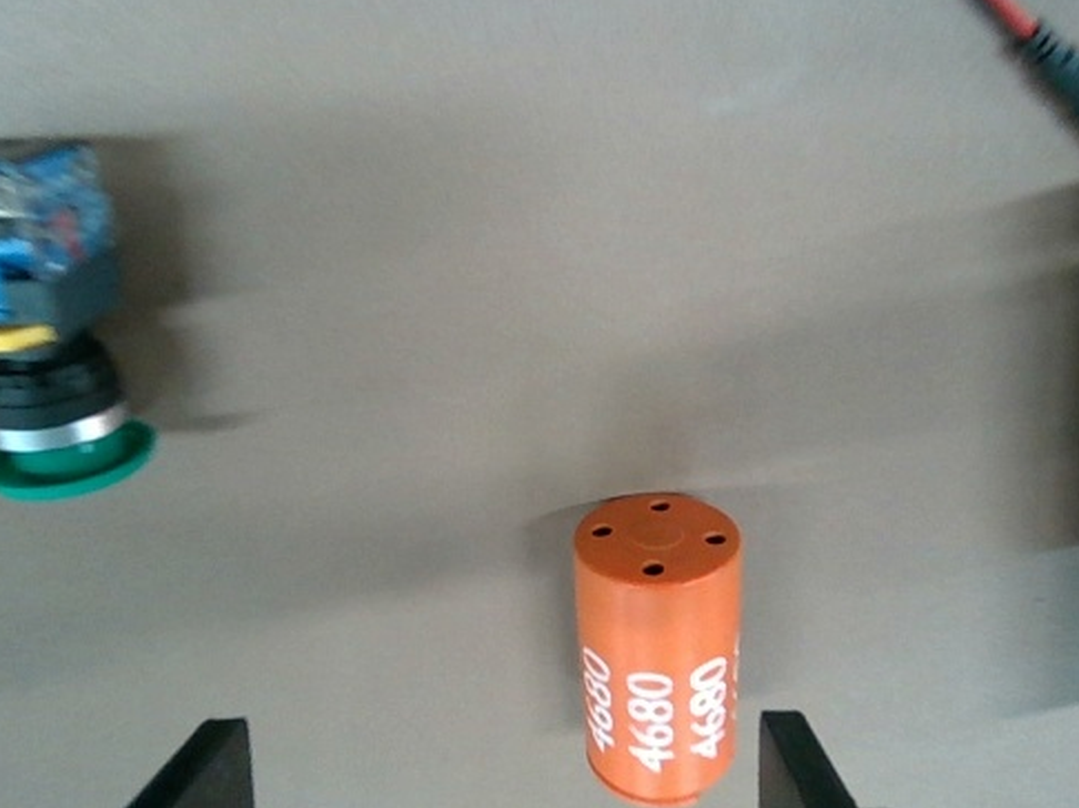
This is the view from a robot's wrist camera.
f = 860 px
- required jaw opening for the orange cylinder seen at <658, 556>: 4.3 cm
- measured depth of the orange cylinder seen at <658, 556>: 22.7 cm
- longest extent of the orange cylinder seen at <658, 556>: 9.0 cm
